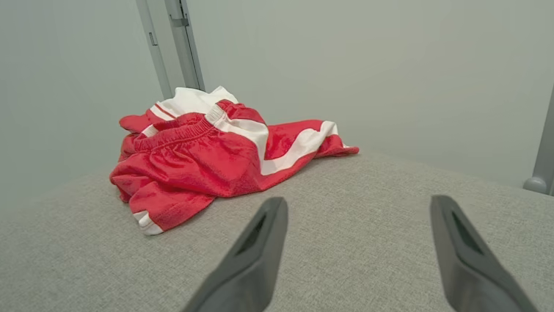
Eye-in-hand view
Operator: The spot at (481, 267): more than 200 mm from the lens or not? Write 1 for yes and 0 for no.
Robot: 0
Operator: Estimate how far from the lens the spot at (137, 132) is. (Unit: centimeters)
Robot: I'd estimate 57 cm.
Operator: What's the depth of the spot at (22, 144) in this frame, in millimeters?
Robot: Somewhere near 953 mm.
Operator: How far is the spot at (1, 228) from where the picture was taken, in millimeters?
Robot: It's roughly 434 mm from the lens.
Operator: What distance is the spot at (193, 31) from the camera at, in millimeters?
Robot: Close to 1160 mm.
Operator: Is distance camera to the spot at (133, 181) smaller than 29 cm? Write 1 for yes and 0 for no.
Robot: 0
